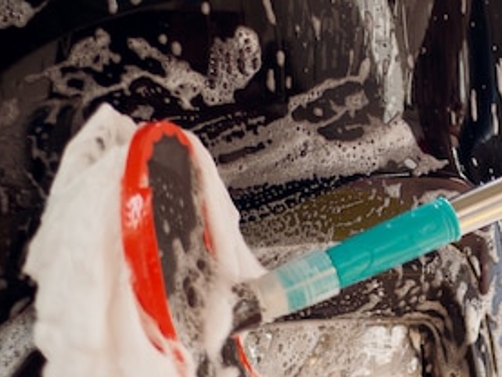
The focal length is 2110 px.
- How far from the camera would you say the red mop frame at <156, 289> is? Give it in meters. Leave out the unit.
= 1.205
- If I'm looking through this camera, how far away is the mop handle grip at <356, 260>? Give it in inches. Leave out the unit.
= 51.7
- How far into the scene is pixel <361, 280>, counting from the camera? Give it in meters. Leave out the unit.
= 1.320
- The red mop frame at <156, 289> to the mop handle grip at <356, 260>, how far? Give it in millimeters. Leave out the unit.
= 152
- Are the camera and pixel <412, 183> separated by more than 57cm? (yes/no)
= yes
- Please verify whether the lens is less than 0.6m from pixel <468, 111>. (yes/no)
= no
